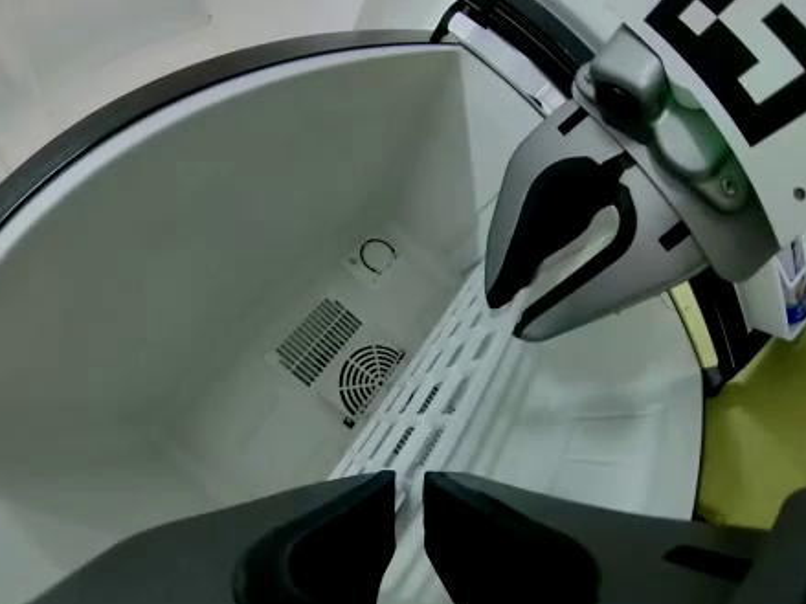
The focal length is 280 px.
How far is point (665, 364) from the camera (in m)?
0.25
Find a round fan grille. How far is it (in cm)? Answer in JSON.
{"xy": [369, 368], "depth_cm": 28.0}
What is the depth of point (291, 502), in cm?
6.4
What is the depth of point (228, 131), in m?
0.08
